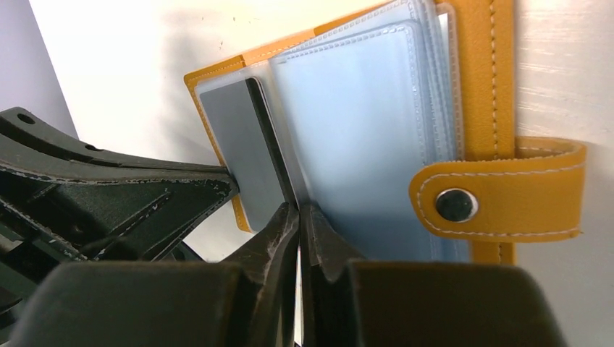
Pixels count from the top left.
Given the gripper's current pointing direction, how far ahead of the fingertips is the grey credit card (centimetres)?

Close to 4.4 centimeters.

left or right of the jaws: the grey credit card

left

